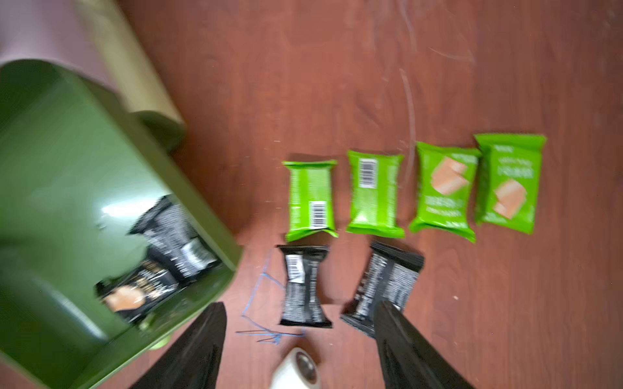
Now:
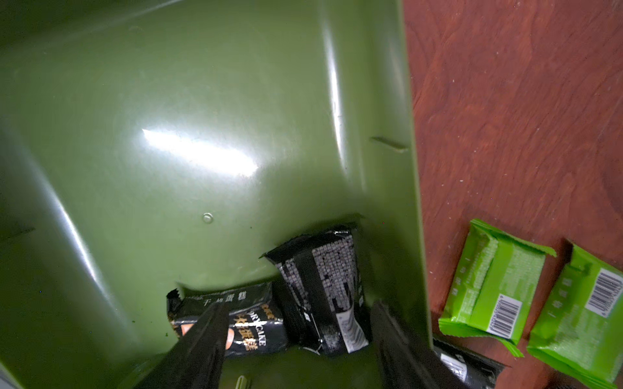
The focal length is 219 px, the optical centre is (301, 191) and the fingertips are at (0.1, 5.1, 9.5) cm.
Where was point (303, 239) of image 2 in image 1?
[153, 212]
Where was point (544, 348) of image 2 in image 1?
[351, 224]
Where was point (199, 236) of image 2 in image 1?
[99, 239]
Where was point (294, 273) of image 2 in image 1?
[154, 235]
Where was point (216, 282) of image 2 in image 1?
[125, 265]
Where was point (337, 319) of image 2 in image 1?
[184, 251]
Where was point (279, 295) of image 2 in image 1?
[152, 253]
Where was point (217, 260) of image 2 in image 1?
[118, 250]
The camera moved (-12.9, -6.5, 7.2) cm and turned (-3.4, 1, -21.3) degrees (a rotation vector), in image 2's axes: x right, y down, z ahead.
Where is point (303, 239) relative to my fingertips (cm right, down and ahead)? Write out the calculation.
In image 1: (153, 212)
Lens distortion: small
With the camera's turn undone = (153, 212) rotated by (3.4, -1, 21.3) degrees = (152, 143)
Shift in x = 152 − 303 = -151 px
Pixels from centre = 152 − 301 = -149 px
Depth = (focal length × move right − pixels from centre × move ahead) ÷ shift = (219 × (-12.9) − (-149) × 7.2) ÷ (-151) = (-2825.1 − (-1072.8)) ÷ (-151) = -1752.3 ÷ (-151) = 11.6 cm
Right of the camera ≈ 0.1 cm
Down from the camera ≈ 2.4 cm
From the fingertips = (right, down, depth) − fingertips = (0.1, 2.4, 11.6) − (0.1, 5.1, 9.5) = (0.0, -2.7, 2.1) cm
Between the fingers? no
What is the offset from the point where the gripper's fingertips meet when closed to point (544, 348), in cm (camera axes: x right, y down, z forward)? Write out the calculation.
In image 1: (351, 224)
Lens distortion: small
With the camera's turn undone = (351, 224) rotated by (3.4, -1, 21.3) degrees = (334, 226)
Shift in x = 334 − 544 = -210 px
Pixels from centre = 334 − 301 = 33 px
Depth = (focal length × move right − pixels from centre × move ahead) ÷ shift = (219 × (-12.9) − 33 × 7.2) ÷ (-210) = (-2825.1 − 237.6) ÷ (-210) = -3062.7 ÷ (-210) = 14.6 cm
Right of the camera ≈ 16.3 cm
Down from the camera ≈ 9.8 cm
From the fingertips = (right, down, depth) − fingertips = (16.3, 9.8, 14.6) − (0.1, 5.1, 9.5) = (16.2, 4.7, 5.1) cm
Between the fingers? no
